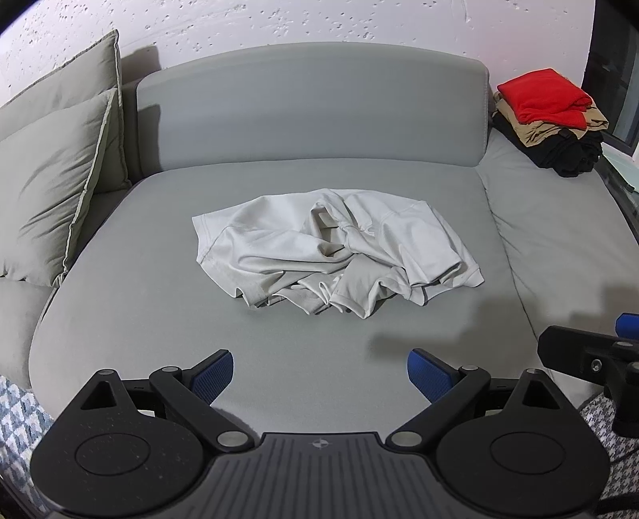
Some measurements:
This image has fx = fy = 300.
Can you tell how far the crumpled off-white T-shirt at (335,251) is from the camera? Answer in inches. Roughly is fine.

14 inches

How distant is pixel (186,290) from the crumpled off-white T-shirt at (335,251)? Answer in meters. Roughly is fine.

0.20 meters

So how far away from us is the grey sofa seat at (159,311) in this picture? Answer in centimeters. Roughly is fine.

34 centimeters

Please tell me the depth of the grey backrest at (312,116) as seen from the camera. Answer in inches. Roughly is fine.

21 inches

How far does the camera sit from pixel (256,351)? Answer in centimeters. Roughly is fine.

30 centimeters

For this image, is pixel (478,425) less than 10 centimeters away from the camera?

Yes

